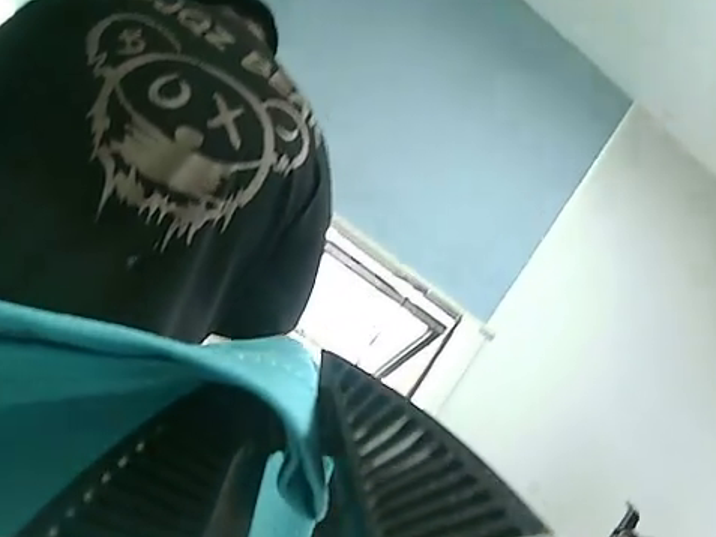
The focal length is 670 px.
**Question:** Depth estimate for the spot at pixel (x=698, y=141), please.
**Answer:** 2.95 m

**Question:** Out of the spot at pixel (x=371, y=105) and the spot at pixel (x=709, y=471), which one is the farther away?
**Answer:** the spot at pixel (x=709, y=471)

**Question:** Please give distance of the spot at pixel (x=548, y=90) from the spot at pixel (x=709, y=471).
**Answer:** 1.91 m

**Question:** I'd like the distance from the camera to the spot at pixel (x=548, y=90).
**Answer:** 2.85 m

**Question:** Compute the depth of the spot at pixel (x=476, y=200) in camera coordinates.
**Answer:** 2.81 m

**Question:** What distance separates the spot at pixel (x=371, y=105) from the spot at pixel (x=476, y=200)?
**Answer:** 0.58 m

